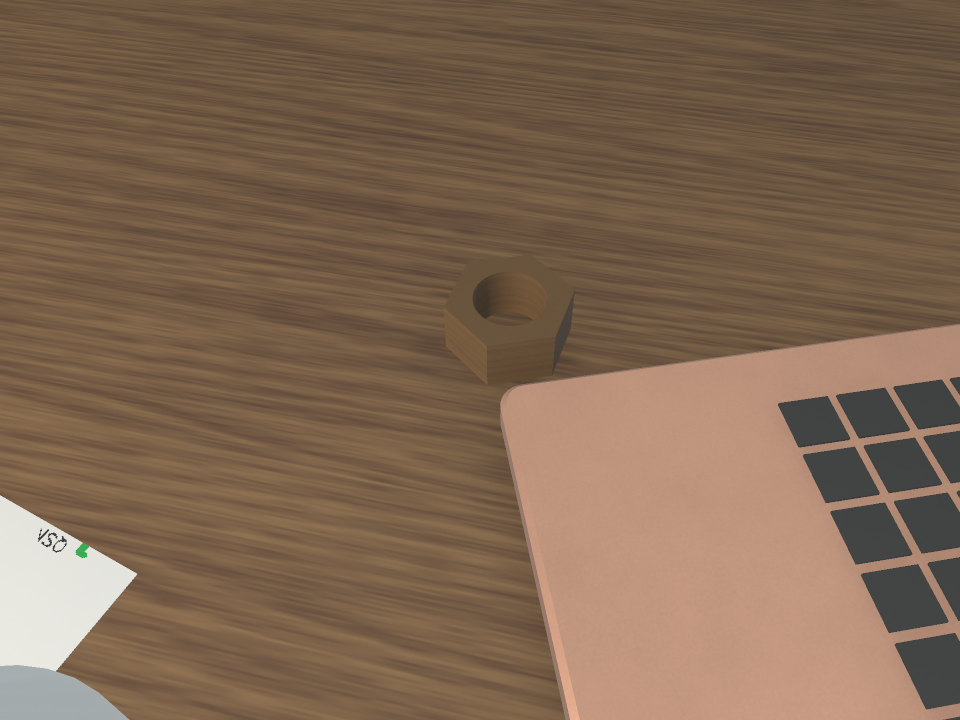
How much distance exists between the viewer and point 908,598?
21.7cm

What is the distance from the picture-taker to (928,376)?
26.4 cm

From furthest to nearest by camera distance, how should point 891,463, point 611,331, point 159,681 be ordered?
point 611,331
point 891,463
point 159,681

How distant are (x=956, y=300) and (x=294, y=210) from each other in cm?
25.3

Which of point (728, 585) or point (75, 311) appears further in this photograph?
point (75, 311)

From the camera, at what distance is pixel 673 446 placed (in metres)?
0.248

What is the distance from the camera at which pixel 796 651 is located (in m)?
0.209

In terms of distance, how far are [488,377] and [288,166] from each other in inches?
5.72

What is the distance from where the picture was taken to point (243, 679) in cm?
21.8

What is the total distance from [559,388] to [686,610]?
0.256 ft

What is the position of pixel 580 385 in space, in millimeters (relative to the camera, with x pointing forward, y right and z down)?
(263, 32, 8)

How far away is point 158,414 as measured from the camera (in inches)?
10.73

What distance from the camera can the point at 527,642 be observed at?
22.4 centimetres

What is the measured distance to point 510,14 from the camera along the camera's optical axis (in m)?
0.432

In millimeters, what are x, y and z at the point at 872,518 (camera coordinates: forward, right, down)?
(231, 109, 44)

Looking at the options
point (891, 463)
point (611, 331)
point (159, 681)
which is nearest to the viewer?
point (159, 681)

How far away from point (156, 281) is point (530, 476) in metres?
0.165

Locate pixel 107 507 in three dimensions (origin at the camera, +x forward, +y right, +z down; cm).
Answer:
(25.1, -11.2, 4.4)

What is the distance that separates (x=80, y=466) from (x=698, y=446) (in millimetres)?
191

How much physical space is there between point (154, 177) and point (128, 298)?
0.071 meters

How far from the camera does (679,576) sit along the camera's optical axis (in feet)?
0.729

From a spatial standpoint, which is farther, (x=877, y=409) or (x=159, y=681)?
(x=877, y=409)
